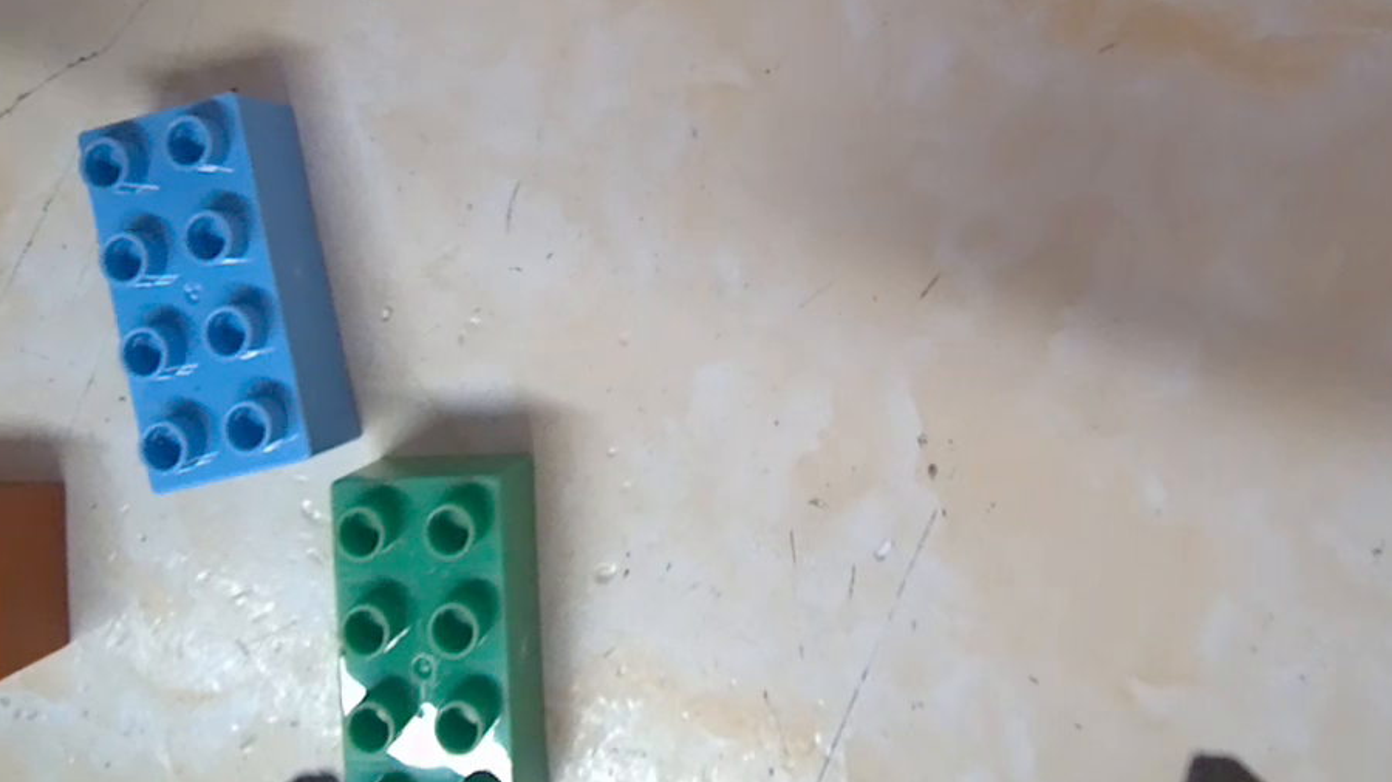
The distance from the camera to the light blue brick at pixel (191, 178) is 19.2 cm.
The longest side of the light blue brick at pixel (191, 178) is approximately 6.3 cm.
